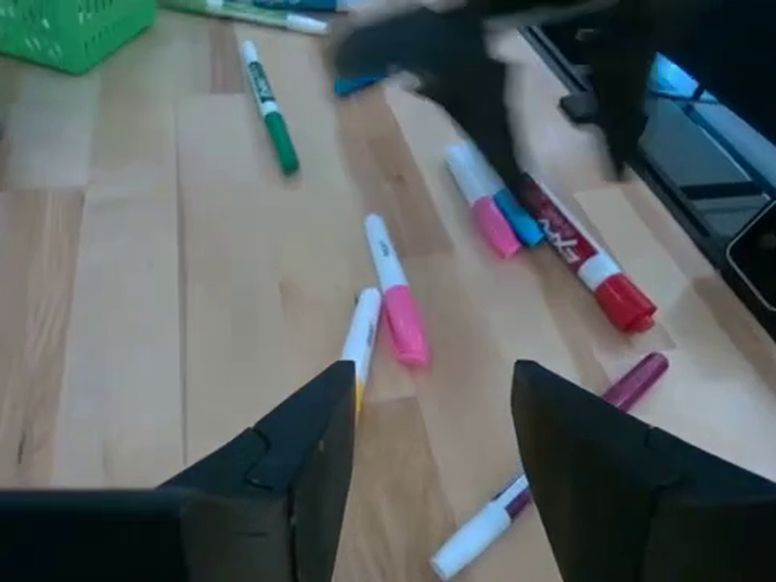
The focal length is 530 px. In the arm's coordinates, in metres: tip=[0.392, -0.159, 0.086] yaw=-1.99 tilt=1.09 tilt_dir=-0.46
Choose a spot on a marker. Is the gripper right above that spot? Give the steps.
Marker: at (406, 325)
Spot straight below the gripper: (400, 536)
Gap right in the picture ≈ 0.003 m
Gap up in the picture ≈ 0.080 m
Picture right, in the arm's axes = (cos(yaw), sin(yaw)) = (cos(-1.99), sin(-1.99)) = (-0.407, -0.913)
Picture up, in the arm's axes = (-sin(yaw), cos(yaw)) = (0.913, -0.407)
Move = gap right × picture right + gap up × picture up = 0.003 × (-0.407, -0.913) + 0.080 × (0.913, -0.407) = (0.072, -0.035) m
New position = tip + move = (0.392, -0.159) + (0.072, -0.035) = (0.464, -0.194) m
Distance to move = √(0.072² + (-0.035)²) = 0.080 m
Lined up (within 0.02 m)? 0.080 ≥ 0.02, so no
